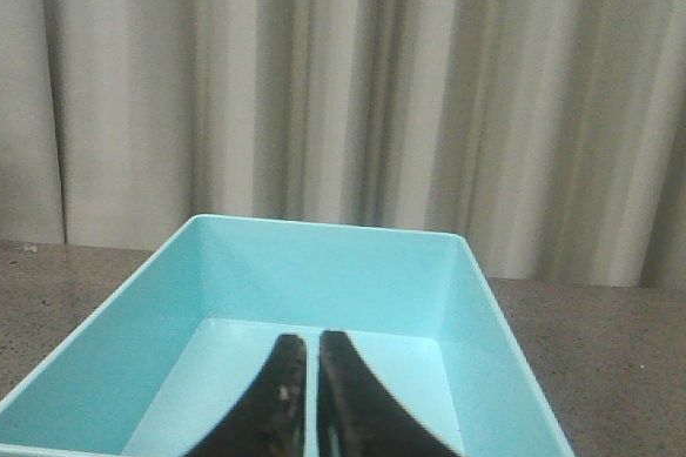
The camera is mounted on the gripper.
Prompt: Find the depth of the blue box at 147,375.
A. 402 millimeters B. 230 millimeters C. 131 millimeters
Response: A.

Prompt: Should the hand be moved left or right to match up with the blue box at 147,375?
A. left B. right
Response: A.

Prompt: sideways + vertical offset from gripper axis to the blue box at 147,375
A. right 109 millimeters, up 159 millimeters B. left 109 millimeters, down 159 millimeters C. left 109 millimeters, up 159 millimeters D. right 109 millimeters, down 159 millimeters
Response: B.

